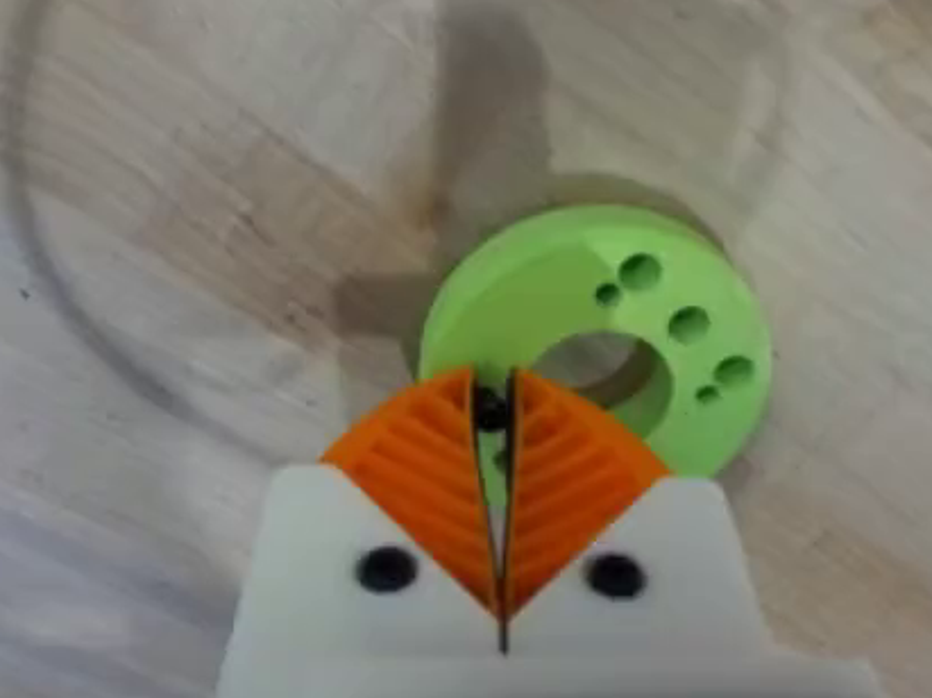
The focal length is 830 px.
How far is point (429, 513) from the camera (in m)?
0.16
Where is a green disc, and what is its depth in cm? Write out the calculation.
Position in the image: (597, 268)
Edge pixels: (459, 266), (769, 381)
Size in the image = sqrt((769 - 459)^2 + (381 - 266)^2) = 331 px
True size ≈ 8.2 cm
Distance from the camera = focal length * true size / size in the image = 830 * 8.2 / 331 = 20.6 cm
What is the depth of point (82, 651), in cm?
28.1
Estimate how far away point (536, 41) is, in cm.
18.3
